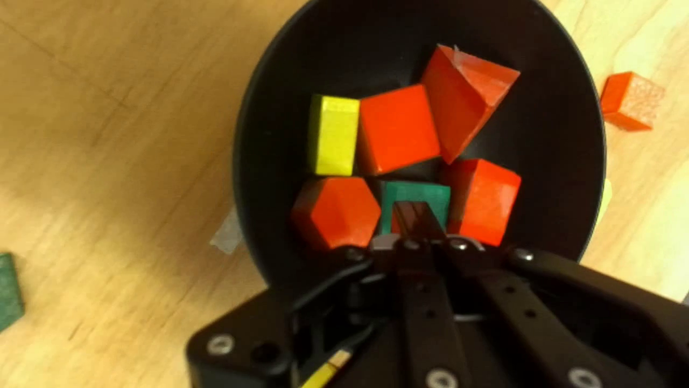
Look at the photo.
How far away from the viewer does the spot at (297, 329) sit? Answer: 0.097 meters
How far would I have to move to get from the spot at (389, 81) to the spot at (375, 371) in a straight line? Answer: 0.157 meters
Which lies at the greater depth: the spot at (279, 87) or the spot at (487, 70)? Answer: the spot at (487, 70)
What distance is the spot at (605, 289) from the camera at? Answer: 0.105 meters
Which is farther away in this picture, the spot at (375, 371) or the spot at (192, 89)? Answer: the spot at (192, 89)
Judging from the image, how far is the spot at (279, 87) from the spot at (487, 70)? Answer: 0.100 meters
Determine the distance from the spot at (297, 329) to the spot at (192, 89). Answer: 0.149 meters
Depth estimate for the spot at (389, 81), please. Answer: 0.204 meters
